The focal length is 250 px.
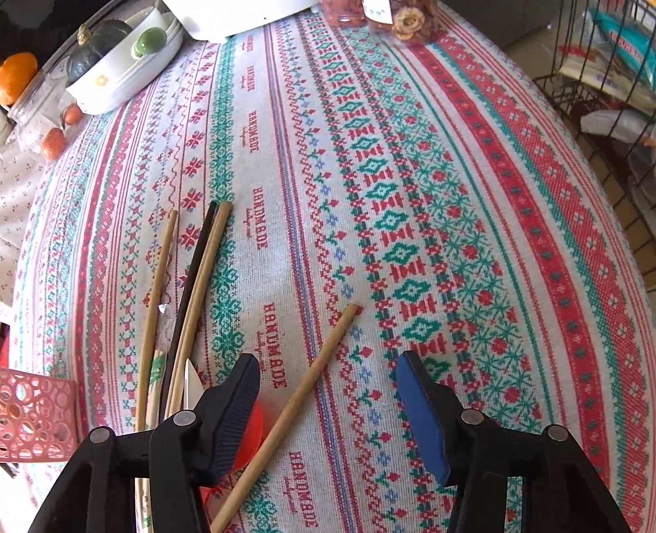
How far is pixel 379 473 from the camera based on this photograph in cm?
10.9

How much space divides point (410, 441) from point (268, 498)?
74mm

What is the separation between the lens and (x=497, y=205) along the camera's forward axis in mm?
130

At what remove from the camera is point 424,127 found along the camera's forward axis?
155mm

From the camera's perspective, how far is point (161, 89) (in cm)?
24.7

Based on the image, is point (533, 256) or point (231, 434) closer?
point (231, 434)

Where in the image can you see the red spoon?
(254,427)

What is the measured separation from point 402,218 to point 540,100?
0.462ft

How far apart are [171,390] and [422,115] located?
0.694ft

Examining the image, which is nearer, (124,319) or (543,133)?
(543,133)

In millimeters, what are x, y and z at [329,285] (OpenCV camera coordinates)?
(0, 5, 141)

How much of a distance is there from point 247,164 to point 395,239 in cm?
10.6

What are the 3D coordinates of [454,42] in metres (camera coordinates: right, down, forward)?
(0.100, -0.188, 0.175)

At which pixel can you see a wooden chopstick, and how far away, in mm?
[311, 381], 127 mm

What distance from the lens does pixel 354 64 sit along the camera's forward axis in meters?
0.186

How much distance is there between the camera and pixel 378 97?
0.171 m

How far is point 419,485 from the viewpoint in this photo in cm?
10.2

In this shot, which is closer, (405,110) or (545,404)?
(545,404)

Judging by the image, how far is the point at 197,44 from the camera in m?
0.267
